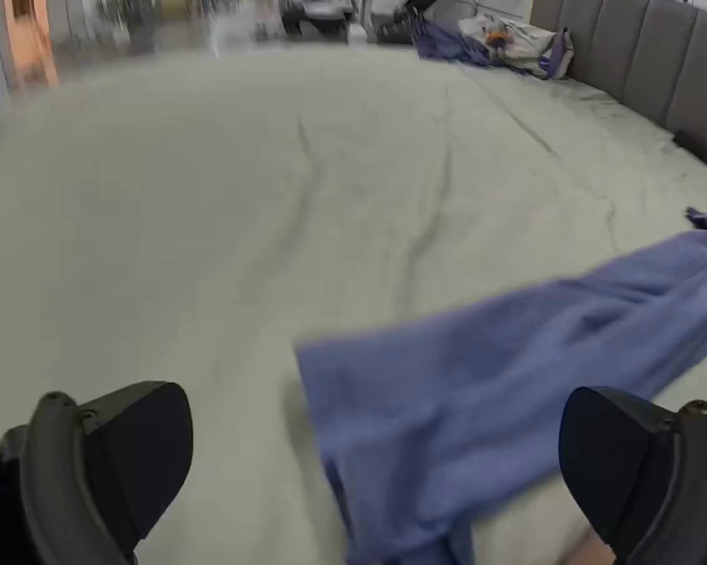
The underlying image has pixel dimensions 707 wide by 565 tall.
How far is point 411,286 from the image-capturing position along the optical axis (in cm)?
25.4

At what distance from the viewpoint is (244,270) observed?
26.1 cm

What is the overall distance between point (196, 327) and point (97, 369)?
7.7 cm

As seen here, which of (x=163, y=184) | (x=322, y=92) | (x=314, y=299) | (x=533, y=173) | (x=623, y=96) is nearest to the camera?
(x=314, y=299)

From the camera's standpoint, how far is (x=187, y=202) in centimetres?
31.5

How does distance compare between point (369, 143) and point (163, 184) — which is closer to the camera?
point (163, 184)

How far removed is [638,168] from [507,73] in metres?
0.543

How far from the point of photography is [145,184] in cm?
33.6

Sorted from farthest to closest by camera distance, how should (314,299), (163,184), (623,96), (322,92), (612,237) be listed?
(623,96) → (322,92) → (163,184) → (612,237) → (314,299)

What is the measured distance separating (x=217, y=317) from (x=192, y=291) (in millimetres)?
33

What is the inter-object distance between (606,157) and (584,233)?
0.256m

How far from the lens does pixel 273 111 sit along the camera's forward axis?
479 millimetres

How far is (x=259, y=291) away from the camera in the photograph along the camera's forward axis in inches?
9.71

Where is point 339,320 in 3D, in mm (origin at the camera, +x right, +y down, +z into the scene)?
(-9, 25, 234)

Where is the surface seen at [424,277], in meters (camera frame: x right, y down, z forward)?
(0.053, -0.003, 0.262)

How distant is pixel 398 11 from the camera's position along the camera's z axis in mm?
2171

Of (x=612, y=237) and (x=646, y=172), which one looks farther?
(x=646, y=172)

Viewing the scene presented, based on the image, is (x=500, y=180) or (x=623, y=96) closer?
(x=500, y=180)

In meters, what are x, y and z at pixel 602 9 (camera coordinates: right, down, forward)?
(0.706, -0.745, 0.615)

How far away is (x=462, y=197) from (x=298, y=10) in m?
4.011

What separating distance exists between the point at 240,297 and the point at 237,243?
5.7cm

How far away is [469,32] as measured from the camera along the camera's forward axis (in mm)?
863

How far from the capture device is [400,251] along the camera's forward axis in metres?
0.280
